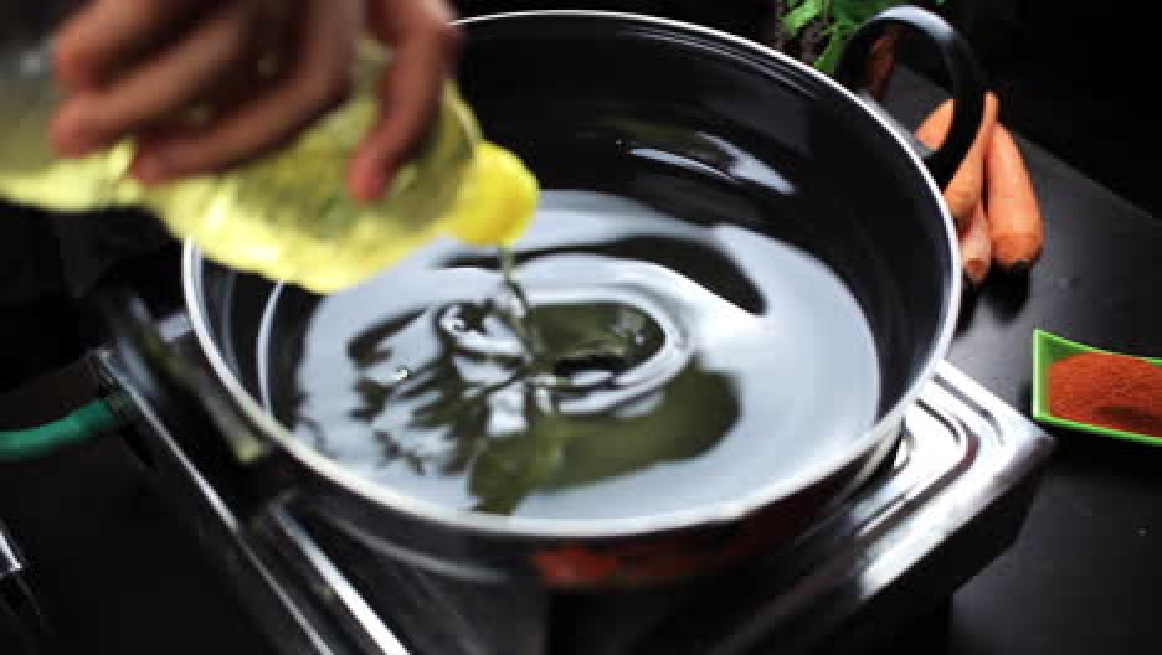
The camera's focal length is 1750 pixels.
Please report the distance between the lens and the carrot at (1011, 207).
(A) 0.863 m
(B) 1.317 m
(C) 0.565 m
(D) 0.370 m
A
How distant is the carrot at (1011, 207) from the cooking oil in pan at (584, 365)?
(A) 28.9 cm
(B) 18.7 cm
A
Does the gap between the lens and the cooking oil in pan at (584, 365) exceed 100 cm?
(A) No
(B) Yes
A
